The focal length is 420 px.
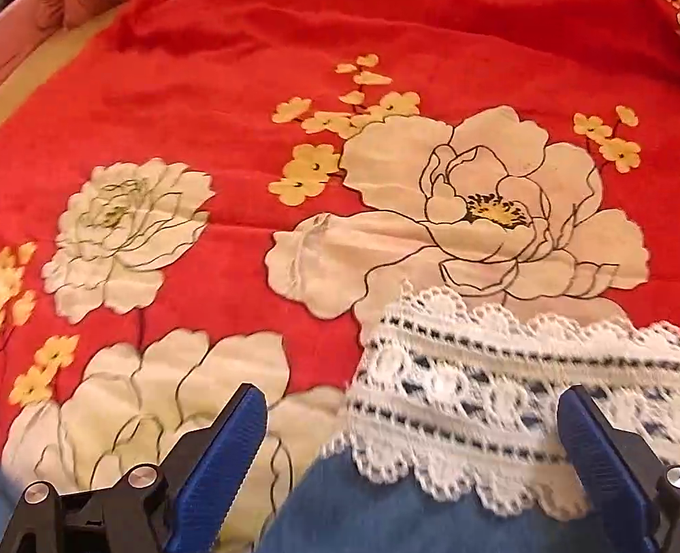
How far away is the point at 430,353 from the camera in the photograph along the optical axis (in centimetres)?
12.7

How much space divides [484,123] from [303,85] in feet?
0.392

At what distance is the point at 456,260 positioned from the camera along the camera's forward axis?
6.48 inches

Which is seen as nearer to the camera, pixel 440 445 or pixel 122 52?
pixel 440 445

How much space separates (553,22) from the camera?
233 millimetres

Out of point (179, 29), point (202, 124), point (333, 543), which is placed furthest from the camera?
point (179, 29)

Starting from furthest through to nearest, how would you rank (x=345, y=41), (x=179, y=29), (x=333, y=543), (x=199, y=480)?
1. (x=179, y=29)
2. (x=345, y=41)
3. (x=333, y=543)
4. (x=199, y=480)

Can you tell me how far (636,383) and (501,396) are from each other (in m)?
0.045

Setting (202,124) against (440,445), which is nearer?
(440,445)

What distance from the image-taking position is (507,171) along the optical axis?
186 millimetres

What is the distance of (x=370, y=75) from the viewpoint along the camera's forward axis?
0.247 meters

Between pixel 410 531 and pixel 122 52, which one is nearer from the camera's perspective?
pixel 410 531

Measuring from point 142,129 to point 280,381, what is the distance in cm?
21.0

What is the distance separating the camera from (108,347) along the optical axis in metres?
0.166

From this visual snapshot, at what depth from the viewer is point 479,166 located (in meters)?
0.189

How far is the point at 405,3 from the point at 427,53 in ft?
0.197

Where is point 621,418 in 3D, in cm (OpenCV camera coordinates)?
(8.2, 4.3, 9.9)

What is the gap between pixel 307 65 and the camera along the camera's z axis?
26.7cm

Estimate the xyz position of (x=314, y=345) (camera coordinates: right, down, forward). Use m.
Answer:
(-0.010, 0.025, 0.154)

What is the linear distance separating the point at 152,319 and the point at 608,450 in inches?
6.83

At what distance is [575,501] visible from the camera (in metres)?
0.092

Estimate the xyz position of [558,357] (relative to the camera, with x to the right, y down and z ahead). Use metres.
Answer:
(0.067, 0.025, 0.115)

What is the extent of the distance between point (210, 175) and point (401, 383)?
155mm
